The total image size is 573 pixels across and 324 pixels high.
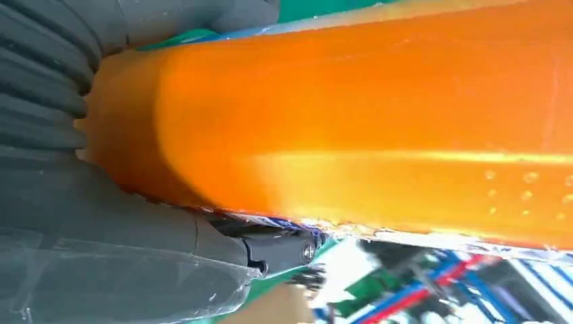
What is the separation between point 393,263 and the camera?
84.3 cm

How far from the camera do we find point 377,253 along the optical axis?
31.11 inches

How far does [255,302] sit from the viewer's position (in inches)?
30.69

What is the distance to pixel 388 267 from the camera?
2.773 ft

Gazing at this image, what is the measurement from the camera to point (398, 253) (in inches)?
32.62

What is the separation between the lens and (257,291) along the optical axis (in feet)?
2.424

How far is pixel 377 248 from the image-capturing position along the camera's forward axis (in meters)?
0.777
